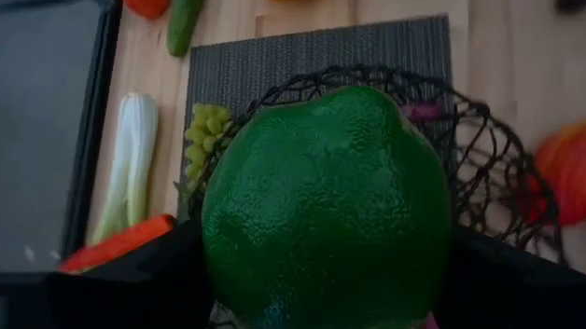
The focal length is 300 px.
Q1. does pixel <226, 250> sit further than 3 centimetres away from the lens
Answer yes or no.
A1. Yes

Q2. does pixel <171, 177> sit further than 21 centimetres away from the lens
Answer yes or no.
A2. Yes

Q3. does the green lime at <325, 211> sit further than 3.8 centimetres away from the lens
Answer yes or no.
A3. Yes

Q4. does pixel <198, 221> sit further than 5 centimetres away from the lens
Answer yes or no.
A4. Yes

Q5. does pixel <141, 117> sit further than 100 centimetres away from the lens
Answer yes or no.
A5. No

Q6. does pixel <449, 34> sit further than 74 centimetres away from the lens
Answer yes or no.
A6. No

